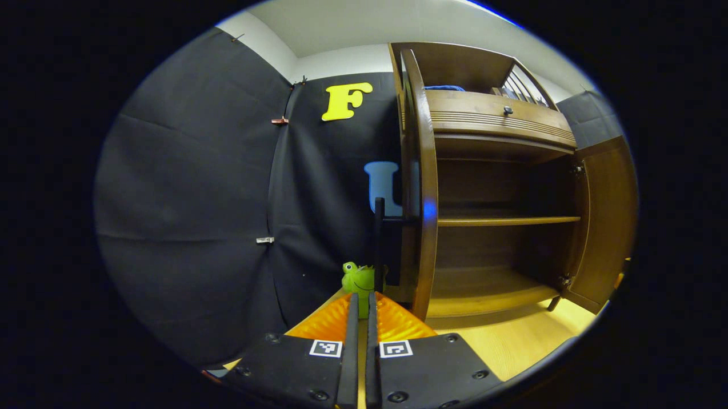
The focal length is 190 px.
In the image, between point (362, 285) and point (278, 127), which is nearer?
point (362, 285)

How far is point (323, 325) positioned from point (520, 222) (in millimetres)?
449

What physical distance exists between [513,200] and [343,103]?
3.503ft

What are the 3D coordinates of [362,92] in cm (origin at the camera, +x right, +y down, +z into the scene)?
(-0.9, -75.8, 90.4)

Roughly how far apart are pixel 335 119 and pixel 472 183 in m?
0.794

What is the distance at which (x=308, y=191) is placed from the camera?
3.039ft

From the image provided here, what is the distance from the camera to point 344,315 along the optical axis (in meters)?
0.093

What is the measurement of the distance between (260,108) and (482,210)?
120.5 centimetres

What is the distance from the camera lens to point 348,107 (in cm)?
90.8

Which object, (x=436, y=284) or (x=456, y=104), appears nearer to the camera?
(x=456, y=104)

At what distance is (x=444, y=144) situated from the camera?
1.451 feet

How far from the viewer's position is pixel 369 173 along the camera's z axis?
0.885 metres

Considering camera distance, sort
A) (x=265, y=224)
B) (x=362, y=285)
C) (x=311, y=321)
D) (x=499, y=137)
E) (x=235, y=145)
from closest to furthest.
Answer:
(x=311, y=321) → (x=499, y=137) → (x=362, y=285) → (x=235, y=145) → (x=265, y=224)

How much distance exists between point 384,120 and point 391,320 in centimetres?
99.0

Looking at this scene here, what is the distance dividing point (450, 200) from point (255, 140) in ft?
3.105

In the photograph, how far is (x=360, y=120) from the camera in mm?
895

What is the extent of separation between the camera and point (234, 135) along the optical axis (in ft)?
1.945

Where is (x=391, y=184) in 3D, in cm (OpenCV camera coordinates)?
(13.3, -11.1, 86.4)

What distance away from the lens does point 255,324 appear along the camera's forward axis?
2.028 feet

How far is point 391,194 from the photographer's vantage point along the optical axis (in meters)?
0.862

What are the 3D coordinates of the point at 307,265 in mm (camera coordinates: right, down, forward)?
(-314, 383, 921)

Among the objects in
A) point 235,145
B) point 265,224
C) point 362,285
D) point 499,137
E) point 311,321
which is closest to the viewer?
point 311,321

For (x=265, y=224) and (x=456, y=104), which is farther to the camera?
(x=265, y=224)
